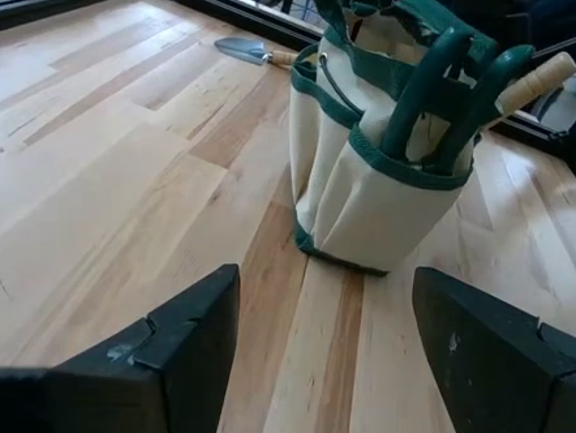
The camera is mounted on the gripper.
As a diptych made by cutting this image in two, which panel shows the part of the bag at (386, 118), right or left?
right
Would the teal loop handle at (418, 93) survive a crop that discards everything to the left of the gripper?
yes
